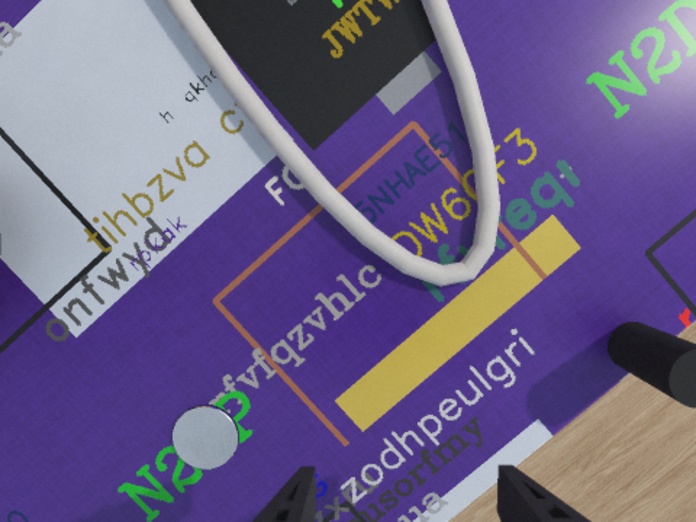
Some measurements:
wrist cam says up or down from the gripper's centerline for the cap at (670, 364)? -> up
In the left-right direction, how far is the coin at (206, 437) from the fingers? -> left 63 mm
From the tips of the fingers, how far forward along the approach axis is the coin at (206, 437)? -> 47 mm
How far off is the surface at (16, 176) from the fingertips in each gripper direction? -> left 123 mm / up 77 mm / forward 50 mm
what's the in-plane offset to the surface at (424, 67) from the tool tip's line -> right 9 mm / up 111 mm
Where is the surface at (353, 502) left-right relative to the gripper fingers, and how far? -> left 14 mm
The cap at (670, 364) — how far ahead of the fingertips along the approach axis? -> 15 mm
The gripper needs to line up with the cap at (670, 364); what side-to-side move does that take? -> right 72 mm
